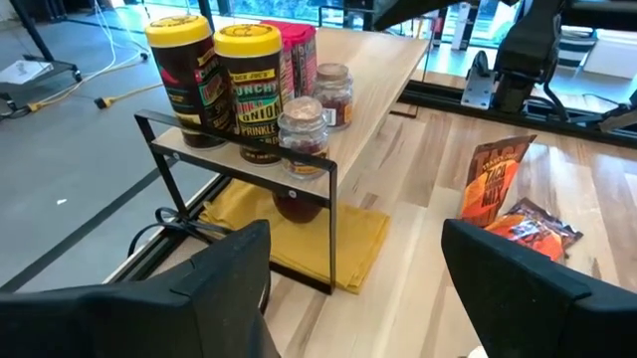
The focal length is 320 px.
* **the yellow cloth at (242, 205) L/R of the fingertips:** left
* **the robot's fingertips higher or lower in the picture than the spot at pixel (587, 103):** lower
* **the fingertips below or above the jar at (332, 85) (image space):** below
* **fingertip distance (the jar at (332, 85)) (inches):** 8.6
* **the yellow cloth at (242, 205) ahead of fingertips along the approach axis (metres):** 0.302
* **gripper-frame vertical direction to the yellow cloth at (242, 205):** down
